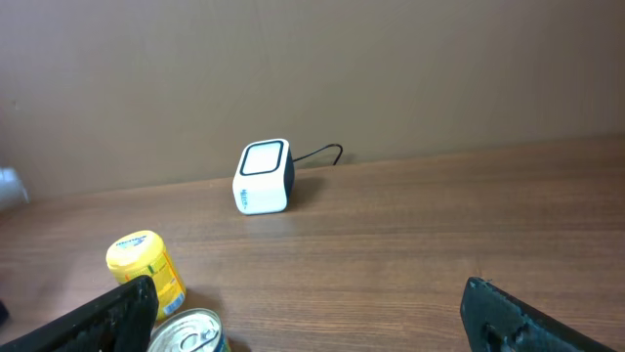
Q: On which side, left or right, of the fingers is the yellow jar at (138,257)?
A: left
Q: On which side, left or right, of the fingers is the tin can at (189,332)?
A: left
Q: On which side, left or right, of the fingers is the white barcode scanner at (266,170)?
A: left
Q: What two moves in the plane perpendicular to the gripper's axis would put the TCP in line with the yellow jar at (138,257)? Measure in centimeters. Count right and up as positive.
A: (-18.1, -14.4)
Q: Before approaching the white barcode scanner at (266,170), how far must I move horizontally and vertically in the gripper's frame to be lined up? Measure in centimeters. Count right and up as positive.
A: (-7.5, -14.1)
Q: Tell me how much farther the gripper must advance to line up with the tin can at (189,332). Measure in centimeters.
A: 13.4
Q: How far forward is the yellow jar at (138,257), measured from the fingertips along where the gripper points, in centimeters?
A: 19.1
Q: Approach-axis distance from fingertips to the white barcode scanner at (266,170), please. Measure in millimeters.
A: 409
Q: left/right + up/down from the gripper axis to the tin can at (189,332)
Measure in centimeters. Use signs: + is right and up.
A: (-11.3, -18.5)
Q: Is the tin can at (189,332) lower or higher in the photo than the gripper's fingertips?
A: lower
